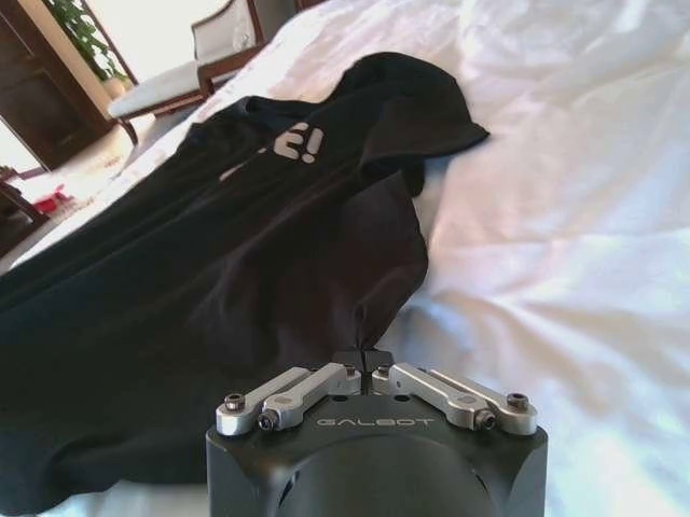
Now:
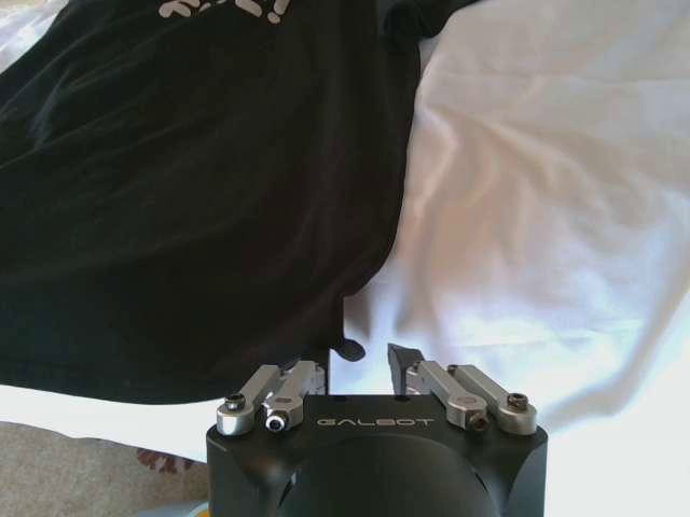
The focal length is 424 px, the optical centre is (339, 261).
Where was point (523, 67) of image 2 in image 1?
[536, 229]
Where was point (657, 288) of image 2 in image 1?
out of view
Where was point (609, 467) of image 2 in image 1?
out of view
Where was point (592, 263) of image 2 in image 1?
out of view
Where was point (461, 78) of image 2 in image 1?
[469, 251]
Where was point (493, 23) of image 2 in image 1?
[493, 179]
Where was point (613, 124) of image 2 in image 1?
[662, 294]
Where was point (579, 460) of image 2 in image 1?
out of view
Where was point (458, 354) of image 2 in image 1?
out of view
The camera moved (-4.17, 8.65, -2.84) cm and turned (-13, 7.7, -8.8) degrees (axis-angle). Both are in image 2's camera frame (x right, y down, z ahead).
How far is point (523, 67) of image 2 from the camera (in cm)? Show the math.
Same point in image 1: (536, 229)
Lens distortion: small
Corrected for the turn = (536, 229) rotated by (13, -7.7, 8.8) degrees = (486, 160)
Parallax in y = 160 - 67 = 93 px
Pixels from centre = 160 - 261 = -101 px
Depth = (focal length * move down - pixels from centre * move ahead) / parallax = (424 * 8.65 - (-101) * (-2.84)) / 93 = (3667.6 - 286.84) / 93 = 3380.76 / 93 = 36.4 cm
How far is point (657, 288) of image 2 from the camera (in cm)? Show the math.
Same point in image 1: out of view, so can't triangulate
Depth by eye ≈ 23.6 cm
